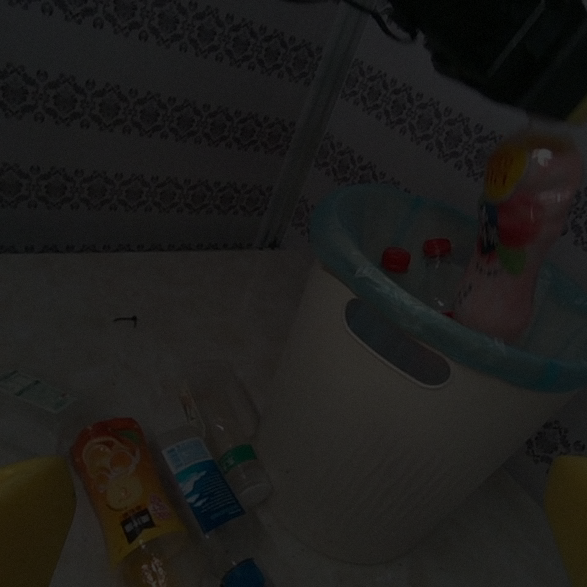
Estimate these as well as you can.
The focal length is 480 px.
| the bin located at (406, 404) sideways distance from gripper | Right: 2.8 in. |
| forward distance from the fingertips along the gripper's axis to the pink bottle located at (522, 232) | 10.0 in. |
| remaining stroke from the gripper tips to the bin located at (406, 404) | 8.4 in. |
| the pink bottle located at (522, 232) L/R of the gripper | Right. |
